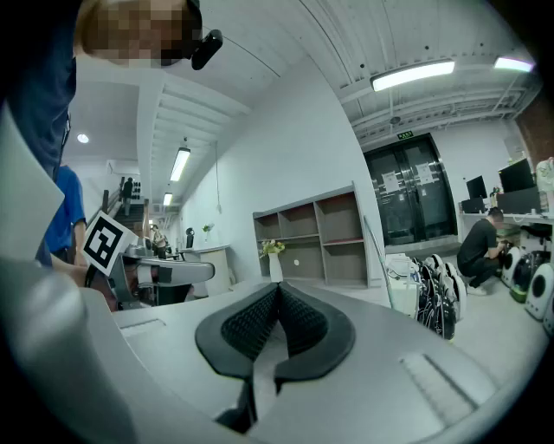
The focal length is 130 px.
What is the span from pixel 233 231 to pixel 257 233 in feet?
2.09

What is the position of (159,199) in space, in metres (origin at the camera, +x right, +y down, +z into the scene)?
(-4.273, -0.711, 3.683)

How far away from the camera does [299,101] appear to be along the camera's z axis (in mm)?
957

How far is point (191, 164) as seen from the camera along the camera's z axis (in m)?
2.58

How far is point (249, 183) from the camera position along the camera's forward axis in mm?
1418

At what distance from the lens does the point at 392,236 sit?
98.66 inches

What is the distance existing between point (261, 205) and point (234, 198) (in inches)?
21.45

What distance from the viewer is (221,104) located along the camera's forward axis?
1456mm

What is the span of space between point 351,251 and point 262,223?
79.3 centimetres

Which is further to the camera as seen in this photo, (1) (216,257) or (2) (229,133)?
(2) (229,133)

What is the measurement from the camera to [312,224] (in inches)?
36.88

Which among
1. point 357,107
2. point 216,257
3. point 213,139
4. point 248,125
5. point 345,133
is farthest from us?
point 213,139

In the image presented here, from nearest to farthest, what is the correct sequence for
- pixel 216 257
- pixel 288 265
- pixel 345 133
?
pixel 345 133
pixel 288 265
pixel 216 257

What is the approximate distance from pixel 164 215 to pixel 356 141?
5639 millimetres

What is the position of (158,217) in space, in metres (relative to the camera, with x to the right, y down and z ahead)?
(-4.462, -0.061, 3.832)

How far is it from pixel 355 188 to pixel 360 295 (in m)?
0.56

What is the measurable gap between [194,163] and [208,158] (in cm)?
61.2

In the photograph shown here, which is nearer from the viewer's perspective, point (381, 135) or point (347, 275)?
point (347, 275)

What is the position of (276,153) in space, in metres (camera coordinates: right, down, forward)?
(-0.024, -0.617, 1.149)

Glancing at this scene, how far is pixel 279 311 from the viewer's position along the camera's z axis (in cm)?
9.9

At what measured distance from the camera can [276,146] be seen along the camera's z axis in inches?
45.14

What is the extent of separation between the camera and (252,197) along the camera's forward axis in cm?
139.3

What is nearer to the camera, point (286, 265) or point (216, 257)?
point (286, 265)
